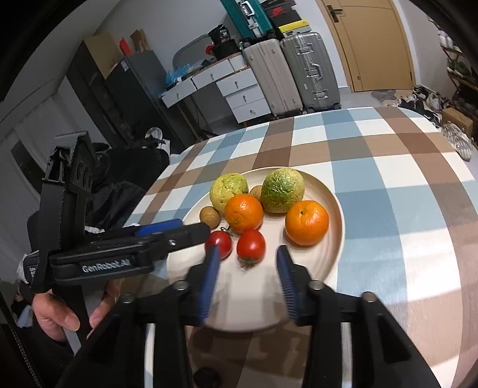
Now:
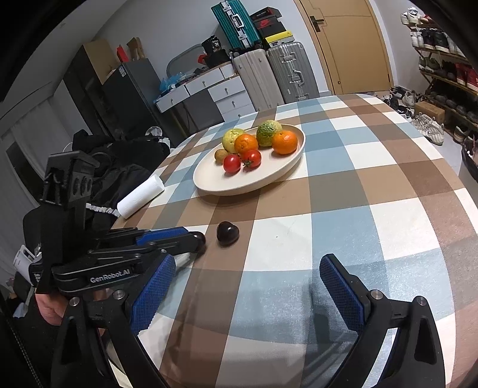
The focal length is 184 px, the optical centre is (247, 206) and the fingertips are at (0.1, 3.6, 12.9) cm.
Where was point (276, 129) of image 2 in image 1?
[294, 192]
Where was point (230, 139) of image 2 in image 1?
[220, 197]
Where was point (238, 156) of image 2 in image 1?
[229, 236]
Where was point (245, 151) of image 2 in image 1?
[241, 230]
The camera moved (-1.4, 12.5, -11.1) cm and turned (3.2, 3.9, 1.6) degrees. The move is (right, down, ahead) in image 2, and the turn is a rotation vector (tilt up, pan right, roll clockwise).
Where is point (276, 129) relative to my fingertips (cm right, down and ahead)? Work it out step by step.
In image 1: (294, 192)
Lens distortion: too large to triangulate
Depth ≈ 29.0 cm
Right of the camera ≈ 4.9 cm
Down from the camera ≈ -13.2 cm
From the fingertips = (right, down, depth) − fingertips = (4.9, -13.2, 29.0) − (0.1, 3.6, 12.9) = (4.8, -16.8, 16.1) cm
Between the fingers? no
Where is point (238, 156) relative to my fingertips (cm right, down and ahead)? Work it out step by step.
In image 1: (229, 236)
Lens distortion: small
With the camera's turn undone = (229, 236) rotated by (-3.2, -3.9, -1.6) degrees = (217, 248)
Disparity in y = 248 − 156 = 92 px
Pixels from centre = 248 − 206 = 42 px
Depth = (focal length × move down − pixels from centre × move ahead) / disparity = (184 × 12.5 − 42 × (-11.1)) / 92 = (2300 − (-466.2)) / 92 = 2766.2 / 92 = 30.1 cm
Right of the camera ≈ -1.5 cm
Down from the camera ≈ -8.5 cm
From the fingertips = (right, down, depth) − fingertips = (-1.5, -8.5, 30.1) − (0.1, 3.6, 12.9) = (-1.6, -12.1, 17.2) cm
Between the fingers? no
